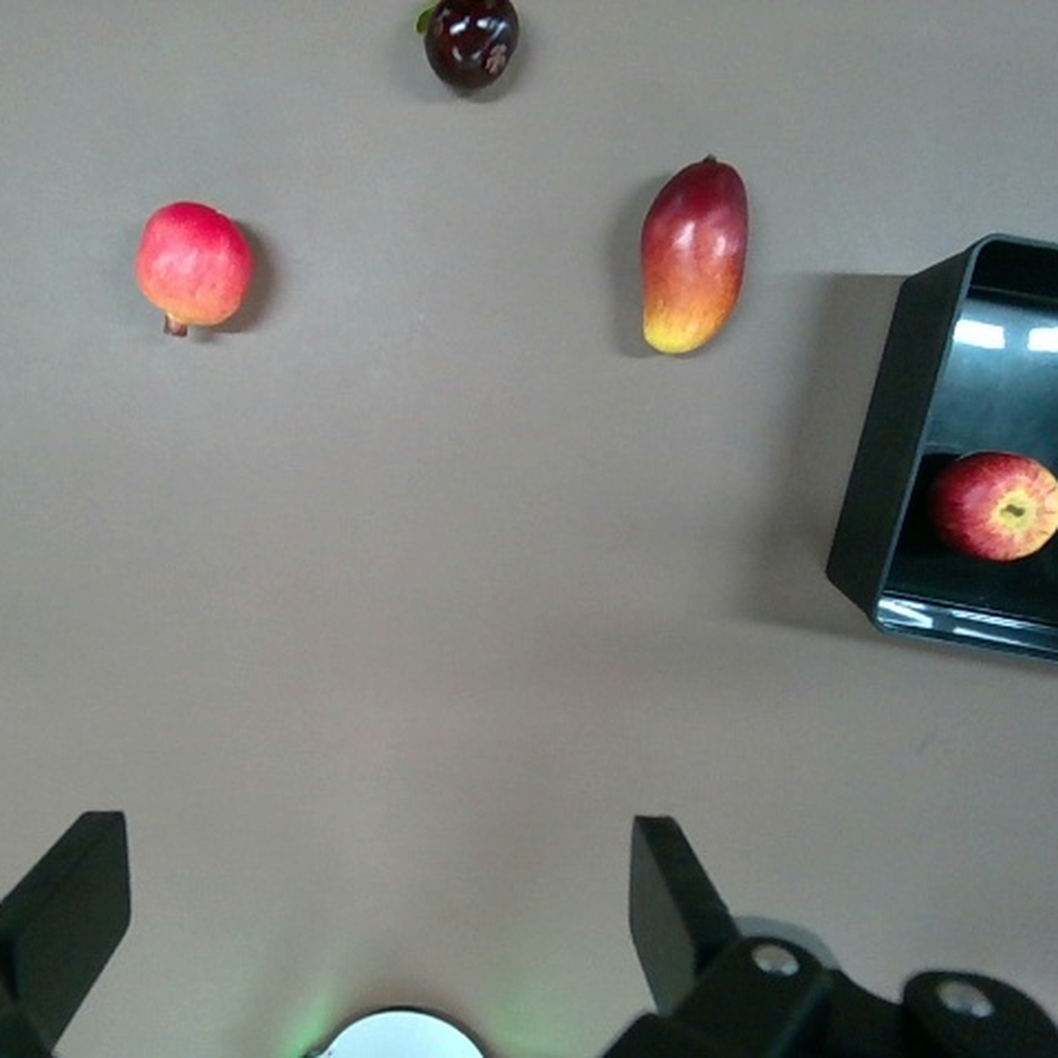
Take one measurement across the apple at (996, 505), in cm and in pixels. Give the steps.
True size ≈ 7.0 cm
Edge pixels: (996, 452), (996, 560)
Size in pixels = 560 − 452 = 108 px
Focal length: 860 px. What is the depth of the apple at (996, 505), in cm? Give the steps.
Depth = focal length × true size ÷ size in pixels = 860 × 7.0 ÷ 108 = 55.7 cm
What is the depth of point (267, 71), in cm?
58.9
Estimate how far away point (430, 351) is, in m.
0.616
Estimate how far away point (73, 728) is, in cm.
69.0
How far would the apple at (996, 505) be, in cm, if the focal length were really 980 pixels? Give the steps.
Depth = focal length × true size ÷ size in pixels = 980 × 7.0 ÷ 108 = 63.5 cm
